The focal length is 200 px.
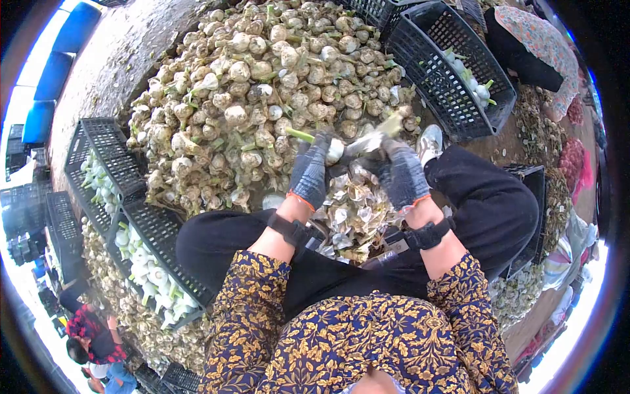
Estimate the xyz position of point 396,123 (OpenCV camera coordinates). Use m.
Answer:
(0.146, -0.116, 0.282)

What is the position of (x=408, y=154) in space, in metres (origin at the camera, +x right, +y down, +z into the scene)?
(0.147, -0.060, 0.253)

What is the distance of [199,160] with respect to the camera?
513 mm

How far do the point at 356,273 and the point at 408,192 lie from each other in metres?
0.20

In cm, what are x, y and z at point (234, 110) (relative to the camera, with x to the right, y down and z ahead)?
(-17.1, -21.1, 44.1)

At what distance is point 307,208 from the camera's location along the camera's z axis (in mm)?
305

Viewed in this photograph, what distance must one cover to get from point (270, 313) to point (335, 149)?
0.28 meters

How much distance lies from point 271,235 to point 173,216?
562 mm

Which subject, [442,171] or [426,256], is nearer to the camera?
[426,256]

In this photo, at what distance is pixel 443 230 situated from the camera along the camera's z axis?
242 mm

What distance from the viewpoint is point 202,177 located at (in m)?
0.58

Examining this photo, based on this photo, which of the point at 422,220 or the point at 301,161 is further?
the point at 301,161

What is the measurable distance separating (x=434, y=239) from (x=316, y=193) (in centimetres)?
19.2

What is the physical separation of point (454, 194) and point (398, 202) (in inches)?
8.82

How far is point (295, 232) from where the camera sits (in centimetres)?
29.8

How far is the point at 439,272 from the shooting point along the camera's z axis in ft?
0.78

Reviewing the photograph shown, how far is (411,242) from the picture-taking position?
276mm

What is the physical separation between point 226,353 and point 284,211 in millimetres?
216

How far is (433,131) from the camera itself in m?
0.54

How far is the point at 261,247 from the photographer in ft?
0.94

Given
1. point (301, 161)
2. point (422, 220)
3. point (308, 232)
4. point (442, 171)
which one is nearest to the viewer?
point (422, 220)

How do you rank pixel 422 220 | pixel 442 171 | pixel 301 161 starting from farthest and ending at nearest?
pixel 442 171 → pixel 301 161 → pixel 422 220
